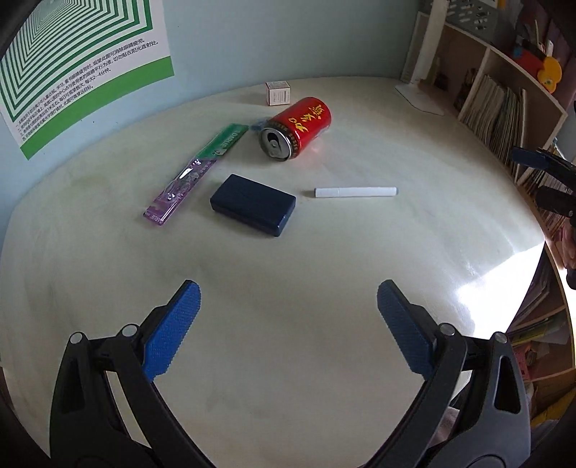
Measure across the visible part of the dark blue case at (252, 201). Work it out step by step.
True size ≈ 5.1 cm
Edge pixels: (244, 224), (260, 183)
Apparent size = √((260 - 244)² + (224 - 183)²) = 44 px
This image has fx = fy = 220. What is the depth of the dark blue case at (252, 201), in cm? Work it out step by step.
Distance from the camera = focal length · true size / apparent size = 220 · 5.1 / 44 = 25.5 cm
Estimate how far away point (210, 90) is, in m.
0.419
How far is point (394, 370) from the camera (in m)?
0.167
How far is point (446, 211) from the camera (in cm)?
27.3
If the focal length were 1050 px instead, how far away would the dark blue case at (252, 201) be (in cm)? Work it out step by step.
Distance from the camera = focal length · true size / apparent size = 1050 · 5.1 / 44 = 121.7 cm
